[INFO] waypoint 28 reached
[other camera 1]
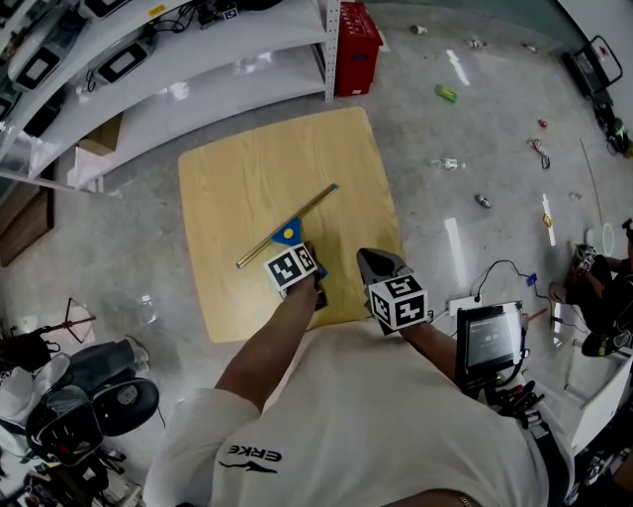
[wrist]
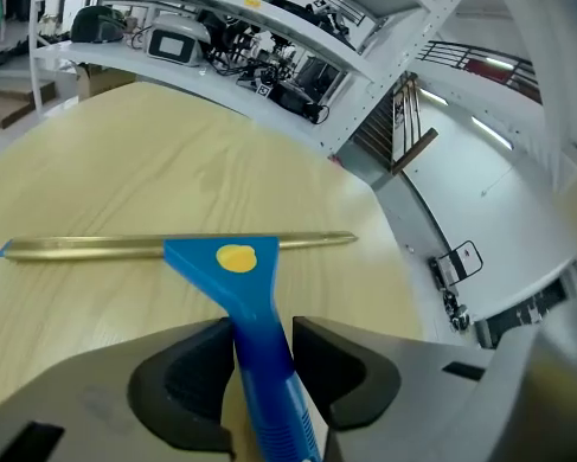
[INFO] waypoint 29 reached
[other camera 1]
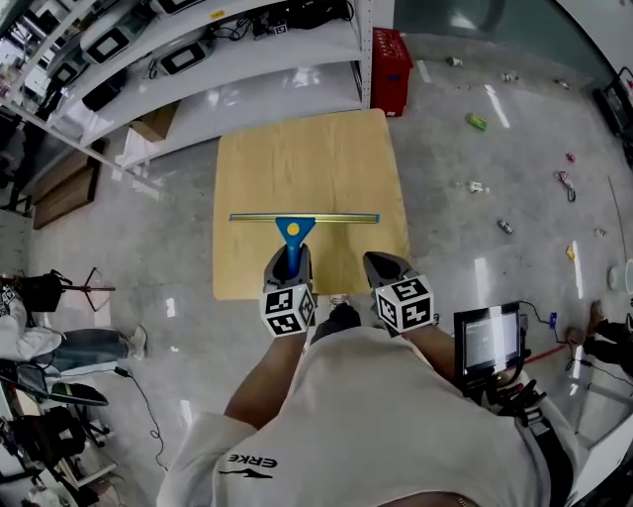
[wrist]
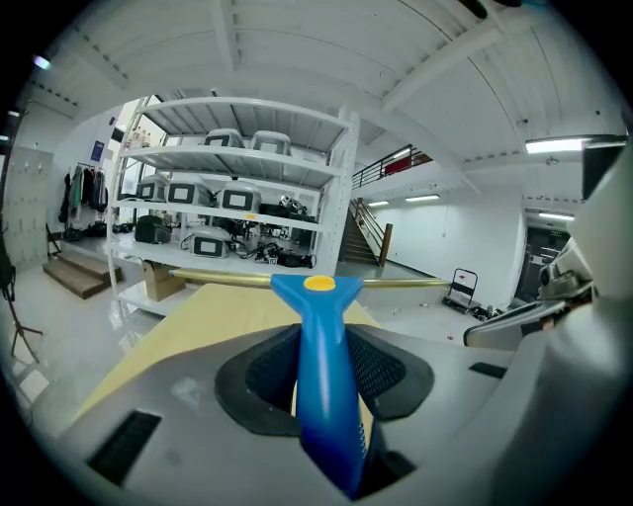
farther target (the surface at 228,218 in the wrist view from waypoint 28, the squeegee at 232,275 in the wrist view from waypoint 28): The surface at 228,218 in the wrist view from waypoint 28
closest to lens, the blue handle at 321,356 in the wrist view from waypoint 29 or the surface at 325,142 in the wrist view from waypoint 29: The blue handle at 321,356 in the wrist view from waypoint 29
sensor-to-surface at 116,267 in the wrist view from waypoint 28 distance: 3.4 inches
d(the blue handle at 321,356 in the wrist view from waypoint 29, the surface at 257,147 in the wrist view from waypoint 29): 50.7 inches
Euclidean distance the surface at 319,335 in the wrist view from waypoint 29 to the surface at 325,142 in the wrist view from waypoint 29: 64.7 inches
